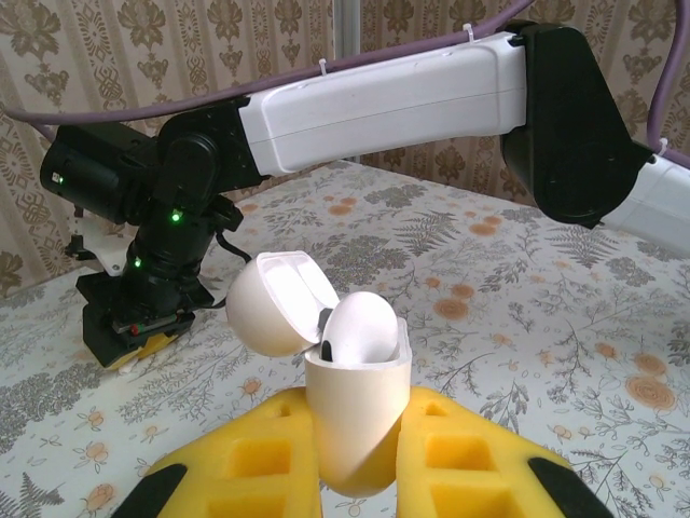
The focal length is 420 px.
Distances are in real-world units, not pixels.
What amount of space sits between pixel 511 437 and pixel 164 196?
28.2 cm

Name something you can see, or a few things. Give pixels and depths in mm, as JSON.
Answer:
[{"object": "white charging case", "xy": [349, 437], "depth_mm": 76}]

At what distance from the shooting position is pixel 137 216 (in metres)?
0.329

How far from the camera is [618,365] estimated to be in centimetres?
41.4

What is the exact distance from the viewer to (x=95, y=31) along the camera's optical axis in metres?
0.543

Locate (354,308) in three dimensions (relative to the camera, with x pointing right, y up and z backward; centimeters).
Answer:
(0.1, -1.0, -8.3)

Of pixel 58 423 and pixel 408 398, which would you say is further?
pixel 58 423

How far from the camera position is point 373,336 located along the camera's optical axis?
8.3 centimetres

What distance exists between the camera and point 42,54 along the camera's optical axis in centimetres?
50.8

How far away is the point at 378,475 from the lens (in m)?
0.078

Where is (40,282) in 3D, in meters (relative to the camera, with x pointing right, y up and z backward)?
(-0.431, -0.031, -0.581)

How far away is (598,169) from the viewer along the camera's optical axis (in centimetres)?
26.2

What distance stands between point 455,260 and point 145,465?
433 millimetres

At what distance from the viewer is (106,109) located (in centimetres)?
58.1

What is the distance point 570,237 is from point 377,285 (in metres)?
0.324

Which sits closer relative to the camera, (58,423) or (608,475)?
(608,475)

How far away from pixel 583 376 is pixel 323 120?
1.120 feet

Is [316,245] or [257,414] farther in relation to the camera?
[316,245]
